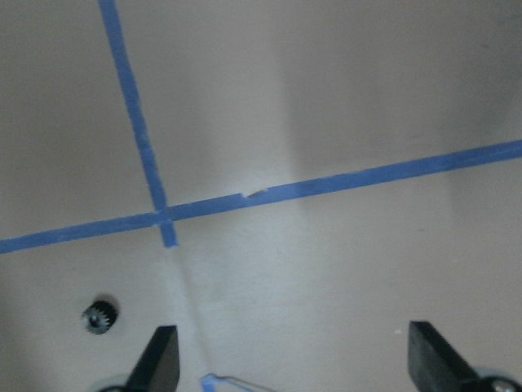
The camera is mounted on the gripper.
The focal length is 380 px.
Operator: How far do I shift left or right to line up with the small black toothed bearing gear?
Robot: Left 12.9 centimeters
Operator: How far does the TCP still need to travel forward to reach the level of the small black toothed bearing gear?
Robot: 10.7 centimeters
